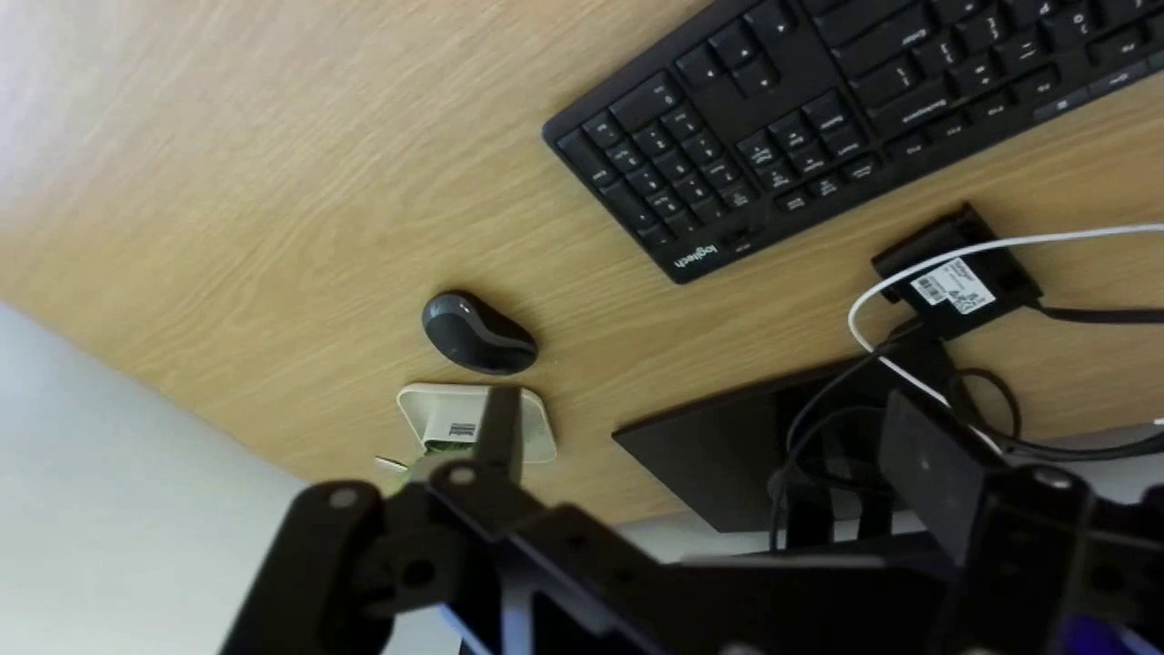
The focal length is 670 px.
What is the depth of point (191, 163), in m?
0.47
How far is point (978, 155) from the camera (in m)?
0.37
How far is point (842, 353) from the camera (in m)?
0.52
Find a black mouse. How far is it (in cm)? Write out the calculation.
Pixel: (477, 331)
Edge pixels: (427, 304), (525, 369)
Size in pixels = √((525 − 427)² + (369 − 304)²) = 118 px
True size ≈ 9.7 cm
Distance from the camera = focal length × true size ÷ size in pixels = 670 × 9.7 ÷ 118 = 55.1 cm
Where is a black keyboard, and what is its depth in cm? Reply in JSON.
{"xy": [800, 99], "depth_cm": 34.6}
